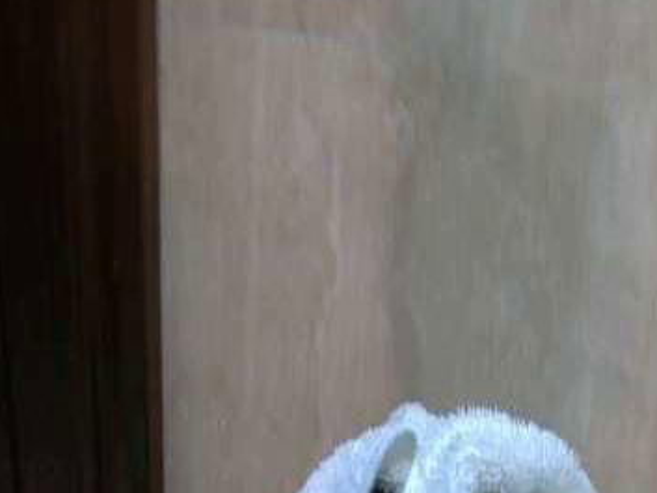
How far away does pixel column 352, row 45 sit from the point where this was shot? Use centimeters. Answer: 32.9
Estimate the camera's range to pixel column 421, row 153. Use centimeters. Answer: 33.2
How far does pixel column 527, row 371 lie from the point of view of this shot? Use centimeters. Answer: 34.0
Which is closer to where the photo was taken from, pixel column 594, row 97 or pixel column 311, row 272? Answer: pixel column 594, row 97
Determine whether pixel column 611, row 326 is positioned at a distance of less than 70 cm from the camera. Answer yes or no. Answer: yes
